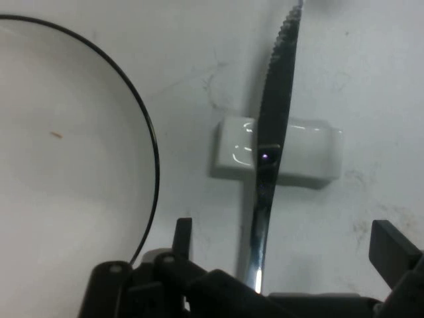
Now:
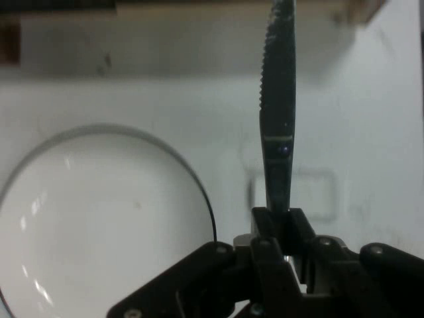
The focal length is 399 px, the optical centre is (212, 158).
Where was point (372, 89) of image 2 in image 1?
[394, 21]
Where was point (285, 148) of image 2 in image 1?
moved
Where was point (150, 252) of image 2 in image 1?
[67, 204]
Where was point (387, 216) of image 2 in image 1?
[397, 191]
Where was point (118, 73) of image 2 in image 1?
out of view
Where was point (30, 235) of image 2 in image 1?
out of view
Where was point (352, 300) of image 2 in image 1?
on the gripper
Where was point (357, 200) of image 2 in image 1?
[359, 164]
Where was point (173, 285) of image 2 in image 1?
on the gripper
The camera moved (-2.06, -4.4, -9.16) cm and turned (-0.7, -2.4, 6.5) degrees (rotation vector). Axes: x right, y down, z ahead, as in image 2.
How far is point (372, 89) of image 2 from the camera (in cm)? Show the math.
Same point in image 1: (394, 21)
Lens distortion: small
Corrected for the turn = (394, 21) rotated by (0.7, 2.4, -6.5) degrees = (398, -8)
Shift in y = -8 - 89 = -97 px
Pixels from centre = -8 - 158 = -166 px
Depth = (focal length × move down - pixels from centre × move ahead) / shift = (399 × (-4.4) - (-166) × (-9.16)) / (-97) = (-1755.6 - 1520.56) / (-97) = -3276.16 / (-97) = 33.8 cm
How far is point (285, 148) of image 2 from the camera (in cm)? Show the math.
Same point in image 1: it moved, so can't triangulate
Estimated depth ≈ 16.8 cm
